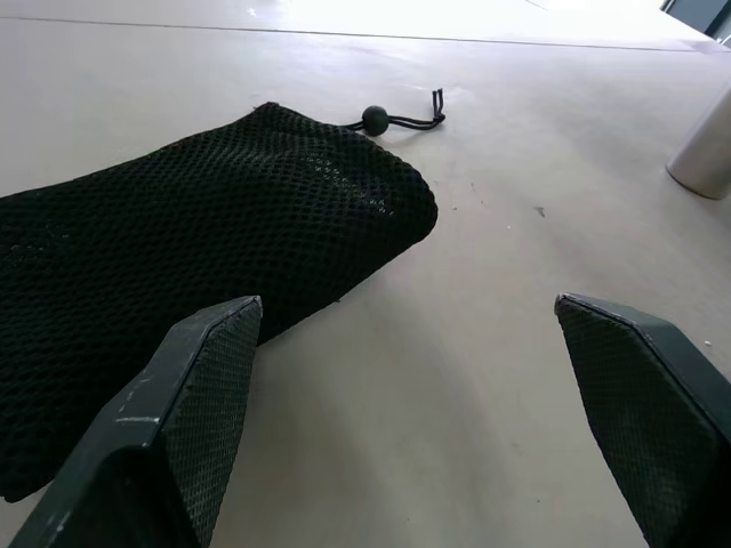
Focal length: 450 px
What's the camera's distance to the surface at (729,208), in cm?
32.4 cm
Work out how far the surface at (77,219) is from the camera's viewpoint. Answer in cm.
15.1 cm
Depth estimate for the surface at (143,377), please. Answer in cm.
6.5 cm
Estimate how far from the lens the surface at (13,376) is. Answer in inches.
4.2 in
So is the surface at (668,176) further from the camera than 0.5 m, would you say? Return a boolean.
false
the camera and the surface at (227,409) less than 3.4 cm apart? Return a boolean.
false
